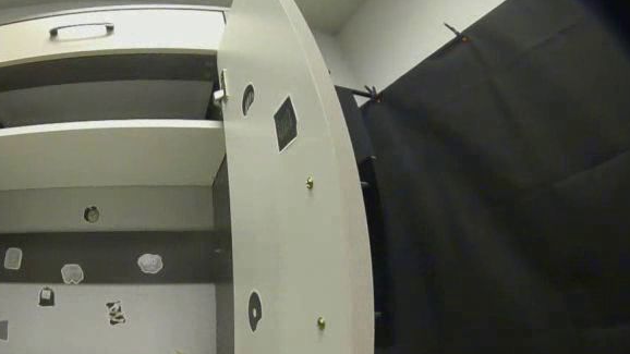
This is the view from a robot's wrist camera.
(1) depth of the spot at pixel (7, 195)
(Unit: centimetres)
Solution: ~51.9cm
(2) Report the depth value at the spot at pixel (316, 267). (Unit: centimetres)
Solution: ~21.6cm
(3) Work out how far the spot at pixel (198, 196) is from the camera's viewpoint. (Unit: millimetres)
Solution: ~707mm
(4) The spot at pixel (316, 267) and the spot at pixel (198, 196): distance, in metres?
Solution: ~0.550m
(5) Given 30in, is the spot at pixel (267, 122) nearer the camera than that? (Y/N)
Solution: Y
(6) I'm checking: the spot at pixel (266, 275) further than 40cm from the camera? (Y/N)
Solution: N
